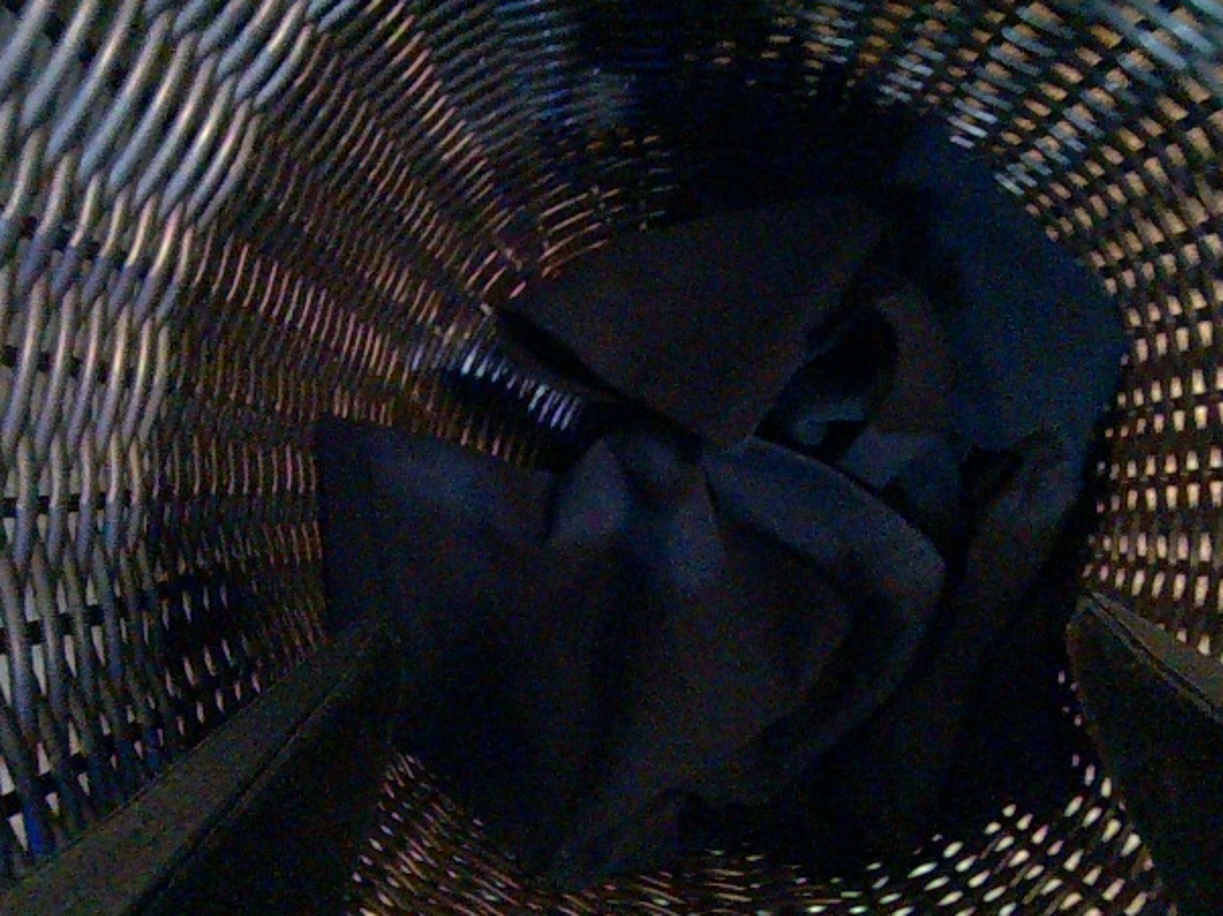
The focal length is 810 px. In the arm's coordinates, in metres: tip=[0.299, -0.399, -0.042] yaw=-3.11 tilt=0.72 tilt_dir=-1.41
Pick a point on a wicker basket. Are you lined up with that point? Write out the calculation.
Wicker basket: at (185, 246)
Going straight down, the gripper lands at: (726, 601)
Offset right in the image ≈ -0.148 m
Offset up in the image ≈ 0.094 m
Image right, in the arm's axes = (cos(yaw), sin(yaw)) = (cos(-3.11), sin(-3.11)) = (-1.000, -0.032)
Image up, in the arm's axes = (-sin(yaw), cos(yaw)) = (0.032, -1.000)
Move = offset right × image right + offset up × image up = -0.148 × (-1.000, -0.032) + 0.094 × (0.032, -1.000) = (0.151, -0.089) m
Target = tip + move = (0.299, -0.399) + (0.151, -0.089) = (0.450, -0.488) m
Length of the move = √(0.151² + (-0.089)²) = 0.175 m
Lined up (within 0.02 m)? 0.175 ≥ 0.02, so no
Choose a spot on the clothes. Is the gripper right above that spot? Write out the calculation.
Clothes: at (712, 553)
Going straight down, the gripper lands at: (726, 601)
Offset right in the image ≈ -0.005 m
Offset up in the image ≈ 0.015 m
Image right, in the arm's axes = (cos(yaw), sin(yaw)) = (cos(-3.11), sin(-3.11)) = (-1.000, -0.032)
Image up, in the arm's axes = (-sin(yaw), cos(yaw)) = (0.032, -1.000)
Move = offset right × image right + offset up × image up = -0.005 × (-1.000, -0.032) + 0.015 × (0.032, -1.000) = (0.005, -0.015) m
Target = tip + move = (0.299, -0.399) + (0.005, -0.015) = (0.304, -0.414) m
Length of the move = √(0.005² + (-0.015)²) = 0.016 m
Lined up (within 0.02 m)? 0.016 < 0.02, so yes
